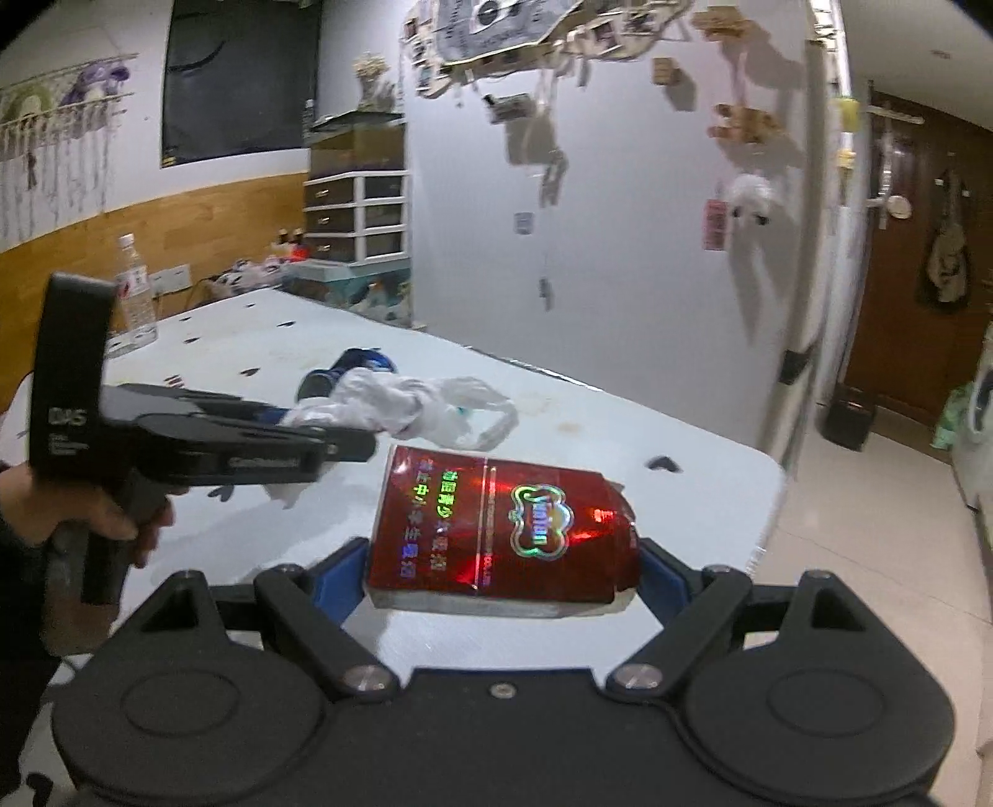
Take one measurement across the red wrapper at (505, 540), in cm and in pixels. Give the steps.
Actual span: about 7.1 cm
Opposite edges: (377, 524), (636, 558)
Span in pixels = sqrt((636 - 377)^2 + (558 - 524)^2) = 261 px
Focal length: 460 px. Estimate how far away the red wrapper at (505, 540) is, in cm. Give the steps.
Depth = focal length * actual span / span in pixels = 460 * 7.1 / 261 = 12.5 cm
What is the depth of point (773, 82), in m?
0.552
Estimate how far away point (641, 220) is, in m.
0.867
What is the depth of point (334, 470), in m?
0.358
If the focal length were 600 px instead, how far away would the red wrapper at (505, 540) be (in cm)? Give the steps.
Depth = focal length * actual span / span in pixels = 600 * 7.1 / 261 = 16.3 cm
